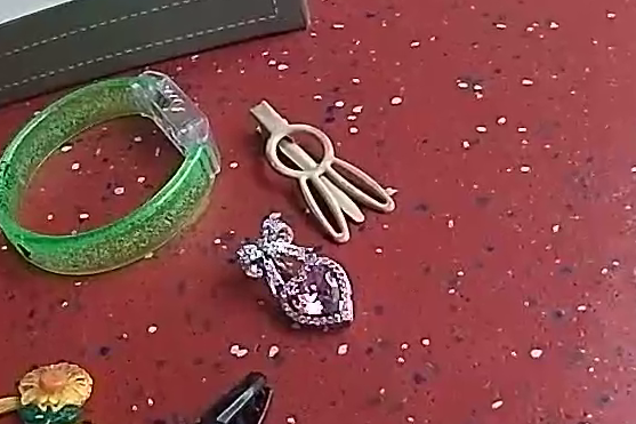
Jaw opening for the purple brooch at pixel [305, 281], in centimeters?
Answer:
Looks like 1.7 centimeters.
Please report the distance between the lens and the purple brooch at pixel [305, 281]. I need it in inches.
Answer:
The depth is 6.9 inches.
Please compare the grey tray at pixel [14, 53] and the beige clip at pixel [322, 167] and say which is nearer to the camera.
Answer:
The beige clip, I think.
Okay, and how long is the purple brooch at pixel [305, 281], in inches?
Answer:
Roughly 1.3 inches at its longest.
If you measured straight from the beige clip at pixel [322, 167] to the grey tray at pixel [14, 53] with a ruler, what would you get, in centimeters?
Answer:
~13.0 centimeters
